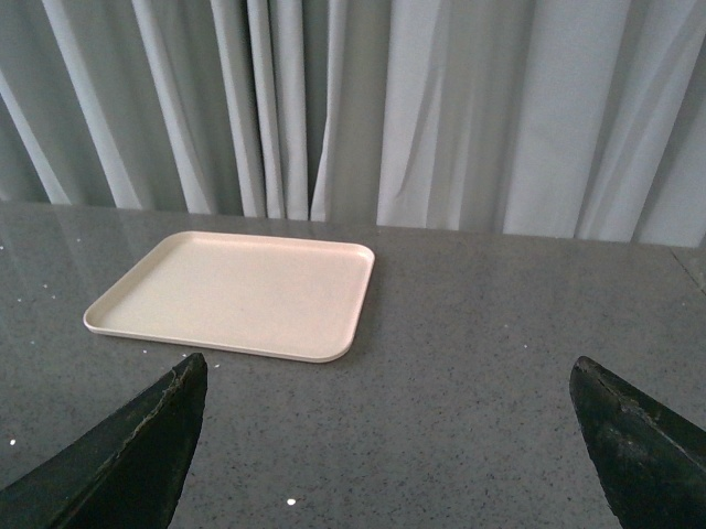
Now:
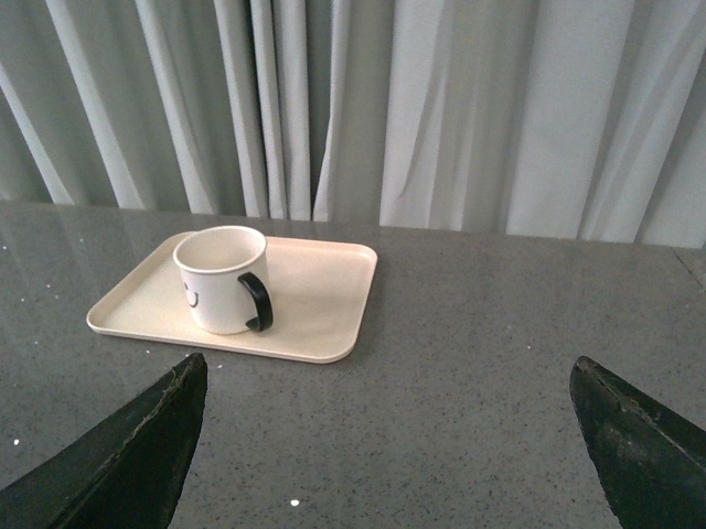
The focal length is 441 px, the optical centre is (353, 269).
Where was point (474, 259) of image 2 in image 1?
[472, 258]
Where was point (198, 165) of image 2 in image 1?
[195, 166]
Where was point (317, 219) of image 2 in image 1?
[314, 219]
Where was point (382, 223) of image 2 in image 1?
[379, 222]
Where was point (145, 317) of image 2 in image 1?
[142, 318]
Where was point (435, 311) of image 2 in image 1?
[432, 310]
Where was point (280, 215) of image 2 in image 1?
[278, 215]
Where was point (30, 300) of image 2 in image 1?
[27, 300]
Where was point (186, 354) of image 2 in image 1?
[184, 354]
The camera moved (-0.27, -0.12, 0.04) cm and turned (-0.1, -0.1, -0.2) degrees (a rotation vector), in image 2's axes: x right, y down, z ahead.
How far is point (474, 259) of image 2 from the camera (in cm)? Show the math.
Match in image 1: (472, 258)
Lens distortion: small
Corrected for the turn = (472, 258) rotated by (0.1, 0.1, 0.2) degrees = (473, 258)
Shift in x = 473 - 474 = -1 px, too small to triangulate
Estimated depth ≈ 60.8 cm
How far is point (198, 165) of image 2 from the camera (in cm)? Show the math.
Match in image 1: (195, 166)
Lens distortion: small
Corrected for the turn = (195, 166) rotated by (0.1, 0.1, 0.2) degrees = (196, 165)
Shift in x = 196 - 198 = -2 px, too small to triangulate
Estimated depth ≈ 69.3 cm
